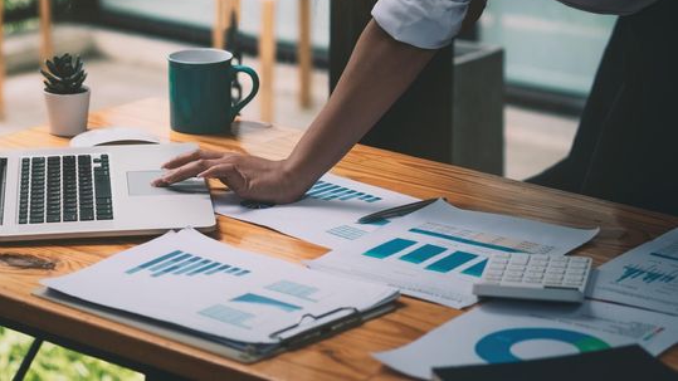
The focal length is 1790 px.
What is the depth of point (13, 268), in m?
1.602
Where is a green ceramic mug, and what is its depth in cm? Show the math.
Pixel: (205, 91)
Edge pixels: (200, 133), (209, 48)
Size in pixels = sqrt((209 - 200)^2 + (133 - 48)^2) = 85 px
True size: about 9.8 cm
Depth = focal length * true size / size in pixels = 1790 * 9.8 / 85 = 206.4 cm
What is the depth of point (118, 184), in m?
1.798
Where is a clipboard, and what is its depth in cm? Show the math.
Pixel: (232, 347)
Edge pixels: (33, 292), (393, 309)
Size in pixels = sqrt((393 - 33)^2 + (309 - 292)^2) = 360 px
True size: about 29.4 cm
Depth = focal length * true size / size in pixels = 1790 * 29.4 / 360 = 146.2 cm
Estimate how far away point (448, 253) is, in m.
1.629
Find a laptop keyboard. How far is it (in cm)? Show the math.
Pixel: (64, 189)
Edge pixels: (19, 193), (110, 185)
Size in pixels = sqrt((110 - 19)^2 + (193 - 185)^2) = 91 px
True size: about 9.1 cm
Depth = focal length * true size / size in pixels = 1790 * 9.1 / 91 = 179.0 cm
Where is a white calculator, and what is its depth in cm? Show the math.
Pixel: (535, 277)
Edge pixels: (474, 283), (589, 276)
Size in pixels = sqrt((589 - 474)^2 + (283 - 276)^2) = 115 px
True size: about 9.9 cm
Depth = focal length * true size / size in pixels = 1790 * 9.9 / 115 = 154.1 cm
